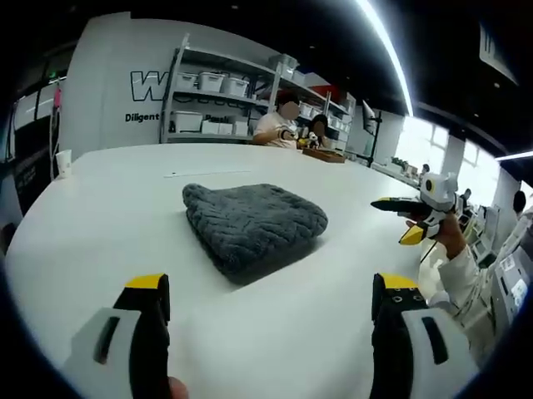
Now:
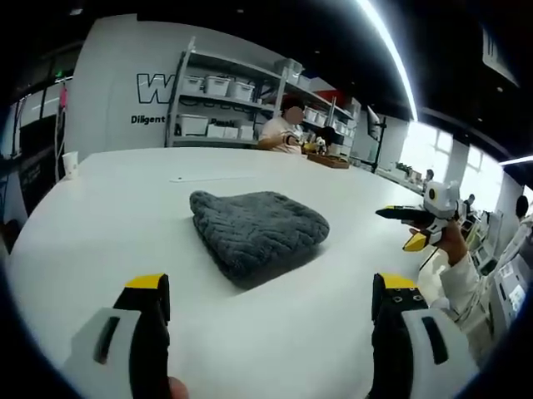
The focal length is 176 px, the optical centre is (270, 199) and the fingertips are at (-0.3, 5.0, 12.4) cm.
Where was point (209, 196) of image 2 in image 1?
[203, 189]
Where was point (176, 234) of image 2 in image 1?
[169, 230]
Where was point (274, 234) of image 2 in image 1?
[270, 226]
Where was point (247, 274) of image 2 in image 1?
[242, 269]
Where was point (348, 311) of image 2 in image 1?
[346, 308]
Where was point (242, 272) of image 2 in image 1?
[237, 266]
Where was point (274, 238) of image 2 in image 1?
[270, 230]
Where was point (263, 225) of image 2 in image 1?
[259, 217]
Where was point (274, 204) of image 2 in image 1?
[270, 196]
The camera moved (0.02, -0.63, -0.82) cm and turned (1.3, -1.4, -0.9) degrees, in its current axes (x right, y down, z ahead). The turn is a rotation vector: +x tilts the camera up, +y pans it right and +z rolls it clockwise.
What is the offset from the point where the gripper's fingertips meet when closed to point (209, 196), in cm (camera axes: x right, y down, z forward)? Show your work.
Match in image 1: (203, 189)
Lens distortion: small
Corrected for the turn = (203, 189) rotated by (-1.3, 1.4, 0.9) degrees = (208, 192)
Shift in y = 192 - 196 = -4 px, too small to triangulate
Depth ≈ 29.0 cm
Right of the camera ≈ -10.4 cm
Down from the camera ≈ -0.5 cm
From the fingertips = (right, down, depth) - fingertips = (-10.4, -0.5, 29.0) - (-0.3, 5.0, 12.4) = (-10.1, -5.5, 16.6) cm
Would closing now pinch that exact spot? no
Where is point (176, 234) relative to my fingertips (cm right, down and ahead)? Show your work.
Match in image 1: (169, 230)
Lens distortion: too large to triangulate
Depth ≈ 24.6 cm
Right of the camera ≈ -14.9 cm
Down from the camera ≈ 5.6 cm
From the fingertips = (right, down, depth) - fingertips = (-14.9, 5.6, 24.6) - (-0.3, 5.0, 12.4) = (-14.6, 0.6, 12.2) cm
Would closing now pinch that exact spot? no
